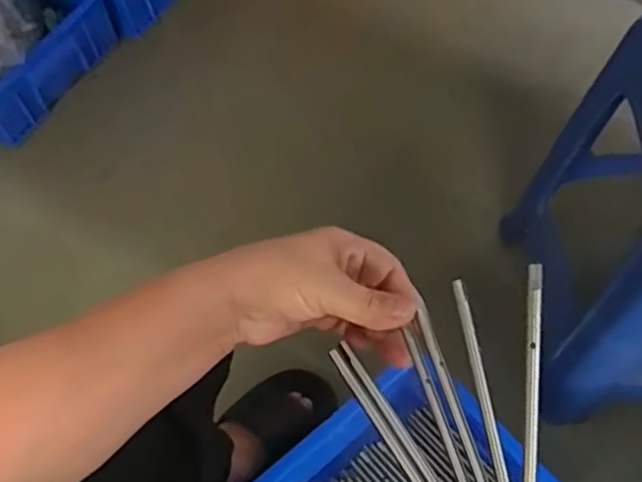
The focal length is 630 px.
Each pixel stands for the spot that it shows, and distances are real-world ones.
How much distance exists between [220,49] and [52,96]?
443 millimetres

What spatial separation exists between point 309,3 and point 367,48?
0.522 ft

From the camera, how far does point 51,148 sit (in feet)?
5.014

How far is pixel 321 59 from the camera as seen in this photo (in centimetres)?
152.7

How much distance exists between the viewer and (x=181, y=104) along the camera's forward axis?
156.1 centimetres

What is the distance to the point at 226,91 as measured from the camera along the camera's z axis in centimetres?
156.3

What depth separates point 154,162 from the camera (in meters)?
1.560

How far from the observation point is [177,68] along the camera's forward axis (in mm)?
1547

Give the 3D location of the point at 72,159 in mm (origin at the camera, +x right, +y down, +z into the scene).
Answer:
(-570, -170, 1531)

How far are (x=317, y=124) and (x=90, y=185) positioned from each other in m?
0.548

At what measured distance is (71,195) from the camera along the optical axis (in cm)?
151.8

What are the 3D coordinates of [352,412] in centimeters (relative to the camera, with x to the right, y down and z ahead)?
(3.5, 19.1, 66.2)

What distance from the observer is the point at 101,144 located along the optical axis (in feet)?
5.068

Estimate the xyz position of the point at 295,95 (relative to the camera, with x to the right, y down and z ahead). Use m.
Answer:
(-0.054, -0.320, 1.548)

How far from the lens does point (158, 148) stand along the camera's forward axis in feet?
5.123

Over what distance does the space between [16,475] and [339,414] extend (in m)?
0.385
